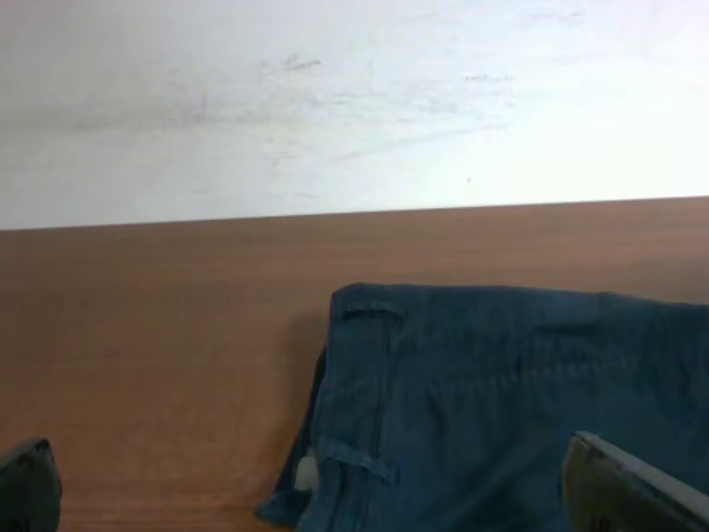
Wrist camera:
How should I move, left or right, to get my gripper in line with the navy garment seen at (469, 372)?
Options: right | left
right
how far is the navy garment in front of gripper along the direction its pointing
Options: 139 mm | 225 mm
225 mm
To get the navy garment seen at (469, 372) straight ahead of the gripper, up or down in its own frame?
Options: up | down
down
